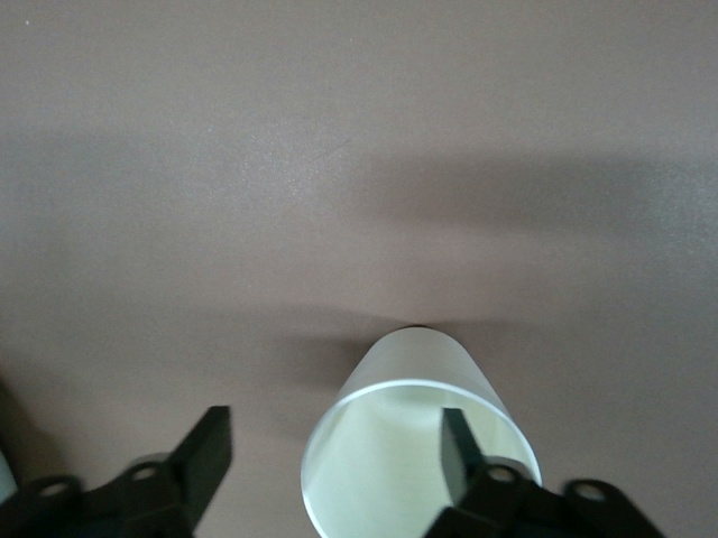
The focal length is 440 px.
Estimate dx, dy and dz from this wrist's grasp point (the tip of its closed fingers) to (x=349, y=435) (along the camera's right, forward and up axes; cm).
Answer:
(0.5, 1.9, -0.6)

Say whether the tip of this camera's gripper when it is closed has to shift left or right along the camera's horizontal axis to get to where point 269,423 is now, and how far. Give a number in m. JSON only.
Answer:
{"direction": "left", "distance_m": 0.040}

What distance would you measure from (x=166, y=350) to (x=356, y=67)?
17.3 centimetres

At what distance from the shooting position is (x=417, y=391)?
22.0 cm

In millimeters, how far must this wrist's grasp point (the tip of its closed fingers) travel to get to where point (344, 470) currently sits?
14

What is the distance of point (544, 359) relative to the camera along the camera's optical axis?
210mm

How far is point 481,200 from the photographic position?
19.8 cm

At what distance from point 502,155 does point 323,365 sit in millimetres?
133

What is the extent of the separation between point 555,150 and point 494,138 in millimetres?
27

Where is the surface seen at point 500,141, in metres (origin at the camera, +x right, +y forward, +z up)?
(0.061, 0.192, 0.059)

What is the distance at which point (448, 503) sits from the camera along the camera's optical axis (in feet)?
0.549

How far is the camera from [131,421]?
24.5 centimetres

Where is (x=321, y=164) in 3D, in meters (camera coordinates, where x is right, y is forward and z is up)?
(-0.019, 0.204, 0.051)

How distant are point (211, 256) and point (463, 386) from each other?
5.67 inches

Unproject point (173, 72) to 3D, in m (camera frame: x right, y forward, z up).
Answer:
(-0.089, 0.204, 0.095)

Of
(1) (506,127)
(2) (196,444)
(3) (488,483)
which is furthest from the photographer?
(1) (506,127)

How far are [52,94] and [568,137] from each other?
246mm

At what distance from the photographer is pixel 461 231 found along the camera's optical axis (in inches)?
7.97

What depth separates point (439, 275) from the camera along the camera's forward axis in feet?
0.682

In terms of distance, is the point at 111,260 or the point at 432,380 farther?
the point at 111,260

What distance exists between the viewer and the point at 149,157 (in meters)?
0.213

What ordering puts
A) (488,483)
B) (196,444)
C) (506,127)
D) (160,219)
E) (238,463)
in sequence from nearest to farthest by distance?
(488,483) → (196,444) → (506,127) → (160,219) → (238,463)

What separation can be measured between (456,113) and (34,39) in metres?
0.204

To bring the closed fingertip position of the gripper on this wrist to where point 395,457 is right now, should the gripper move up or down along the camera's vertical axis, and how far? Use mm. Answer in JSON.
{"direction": "down", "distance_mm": 21}

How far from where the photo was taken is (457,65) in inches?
7.42

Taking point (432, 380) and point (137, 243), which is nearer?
point (432, 380)

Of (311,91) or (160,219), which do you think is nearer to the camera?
(311,91)
